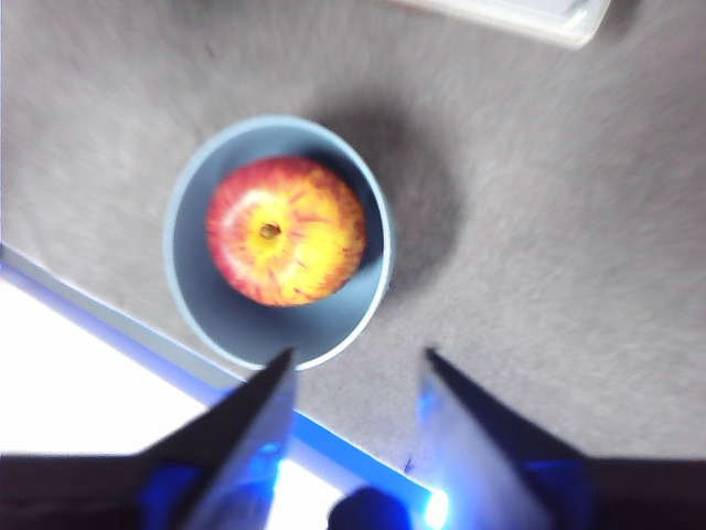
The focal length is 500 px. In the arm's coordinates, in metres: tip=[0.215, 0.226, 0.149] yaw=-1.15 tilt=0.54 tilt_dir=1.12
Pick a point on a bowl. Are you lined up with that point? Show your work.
Bowl: pixel (255, 325)
Where the gripper would land: (455, 321)
Gap right in the picture ≈ -0.105 m
Gap up in the picture ≈ -0.005 m
Picture right, in the arm's axes = (cos(yaw), sin(yaw)) = (cos(-1.15), sin(-1.15)) = (0.408, -0.913)
Picture up, in the arm's axes = (-sin(yaw), cos(yaw)) = (0.913, 0.408)
Move = gap right × picture right + gap up × picture up = -0.105 × (0.408, -0.913) + (-0.005) × (0.913, 0.408) = (-0.047, 0.094) m
Target = tip + move = (0.215, 0.226) + (-0.047, 0.094) = (0.168, 0.320) m
Length of the move = √((-0.047)² + 0.094²) = 0.105 m
Lined up (within 0.02 m)? 0.105 ≥ 0.02, so no
